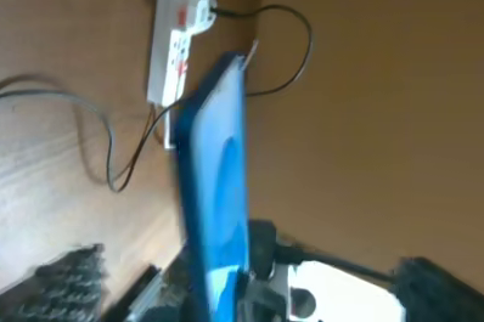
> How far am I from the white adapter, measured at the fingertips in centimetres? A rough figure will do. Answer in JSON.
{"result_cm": 40}
